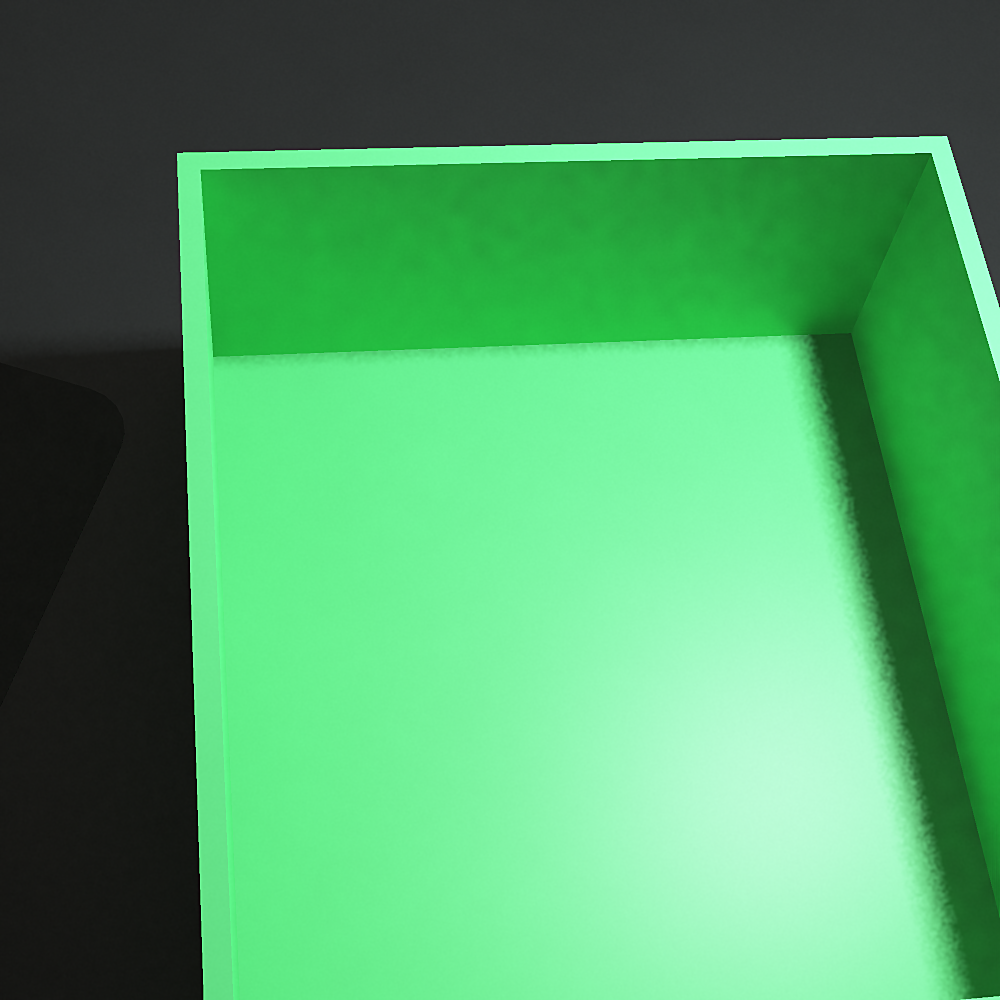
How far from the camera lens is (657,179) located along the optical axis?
504 millimetres

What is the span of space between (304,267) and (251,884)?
173mm

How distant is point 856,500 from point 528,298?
116mm

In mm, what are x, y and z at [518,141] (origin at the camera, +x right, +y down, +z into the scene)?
(6, -120, 613)

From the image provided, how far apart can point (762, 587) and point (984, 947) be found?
117 mm

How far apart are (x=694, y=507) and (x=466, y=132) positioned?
160 mm

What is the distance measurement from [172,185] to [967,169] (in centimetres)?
26.9

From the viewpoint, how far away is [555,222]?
0.52 m

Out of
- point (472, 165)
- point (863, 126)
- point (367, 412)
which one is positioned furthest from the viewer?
point (863, 126)

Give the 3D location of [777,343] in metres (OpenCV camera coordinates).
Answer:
(0.088, -0.049, 0.577)

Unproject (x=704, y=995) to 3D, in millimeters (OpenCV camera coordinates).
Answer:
(52, 127, 468)

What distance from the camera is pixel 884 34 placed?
2.150ft

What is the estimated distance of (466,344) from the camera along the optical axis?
0.56 meters

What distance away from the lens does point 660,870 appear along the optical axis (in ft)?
1.59

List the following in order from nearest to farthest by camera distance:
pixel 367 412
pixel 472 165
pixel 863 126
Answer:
pixel 472 165 < pixel 367 412 < pixel 863 126

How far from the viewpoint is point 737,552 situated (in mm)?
536

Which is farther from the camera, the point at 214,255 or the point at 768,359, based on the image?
the point at 768,359

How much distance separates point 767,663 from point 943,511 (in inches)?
2.57

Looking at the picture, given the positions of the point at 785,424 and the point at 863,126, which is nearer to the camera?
the point at 785,424

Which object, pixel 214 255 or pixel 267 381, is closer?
pixel 214 255

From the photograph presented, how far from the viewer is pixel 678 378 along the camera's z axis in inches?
22.28

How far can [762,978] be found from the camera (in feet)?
1.55

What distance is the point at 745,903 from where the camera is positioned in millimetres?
482
